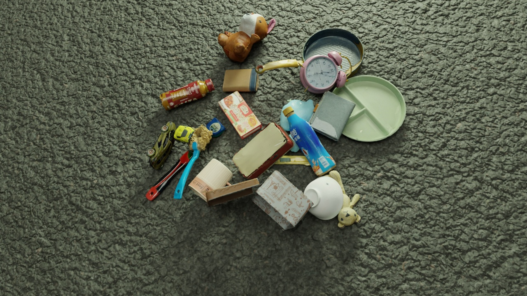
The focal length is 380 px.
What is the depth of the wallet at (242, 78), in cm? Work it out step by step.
Edge pixels: (223, 81), (258, 80)
Physical size ~ 11.7 cm
Size in the image = sqrt((258 - 223)**2 + (81 - 80)**2) = 35 px
Distance from the camera = focal length * physical size / size in the image = 380 * 11.7 / 35 = 127.0 cm
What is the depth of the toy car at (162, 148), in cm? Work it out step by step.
Edge pixels: (174, 123), (150, 166)
Physical size ~ 15.1 cm
Size in the image = sqrt((174 - 150)**2 + (166 - 123)**2) = 49 px
Distance from the camera = focal length * physical size / size in the image = 380 * 15.1 / 49 = 117.1 cm
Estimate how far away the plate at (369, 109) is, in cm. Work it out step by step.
Edge pixels: (333, 92), (401, 92)
Physical size ~ 20.5 cm
Size in the image = 401 - 333 = 68 px
Distance from the camera = focal length * physical size / size in the image = 380 * 20.5 / 68 = 114.6 cm
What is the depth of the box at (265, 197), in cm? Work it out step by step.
Edge pixels: (207, 192), (298, 222)
Physical size ~ 24.9 cm
Size in the image = sqrt((298 - 207)**2 + (222 - 192)**2) = 96 px
Distance from the camera = focal length * physical size / size in the image = 380 * 24.9 / 96 = 98.6 cm
